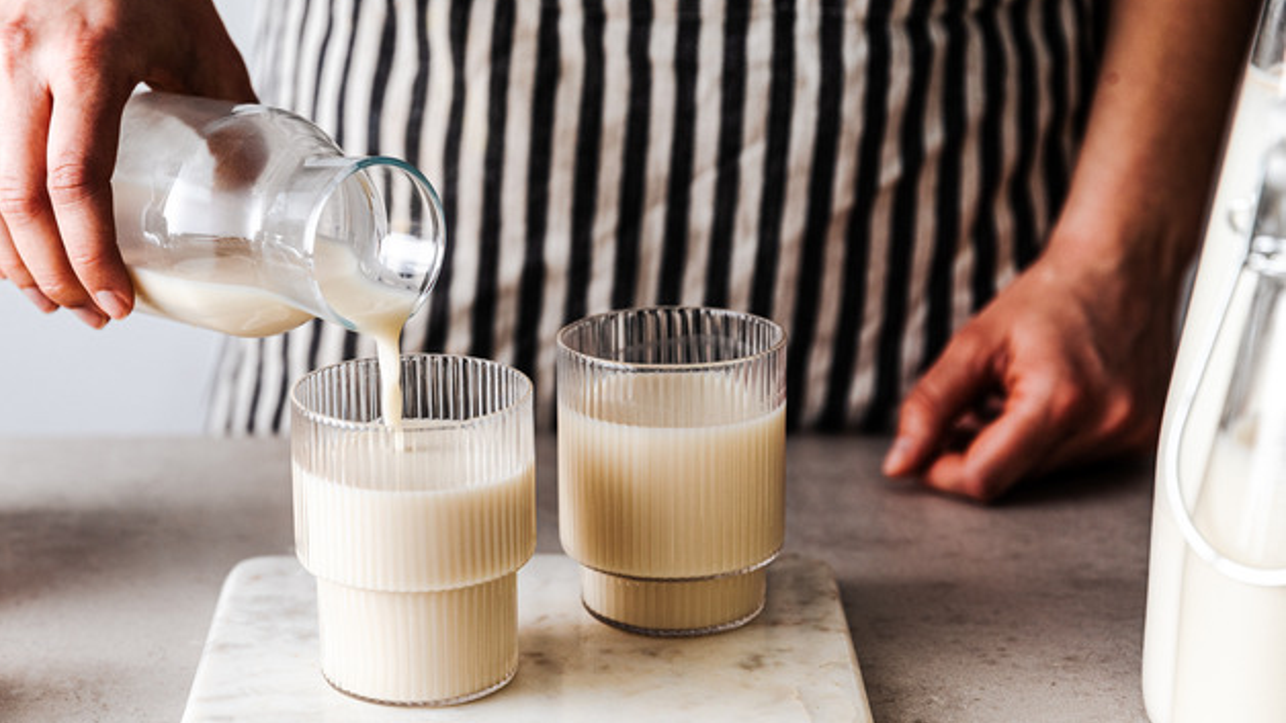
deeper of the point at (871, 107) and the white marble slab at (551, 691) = point at (871, 107)
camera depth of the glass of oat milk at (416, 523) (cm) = 74
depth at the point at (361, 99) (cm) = 105
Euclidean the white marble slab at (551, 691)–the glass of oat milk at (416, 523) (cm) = 7
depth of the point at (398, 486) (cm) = 74
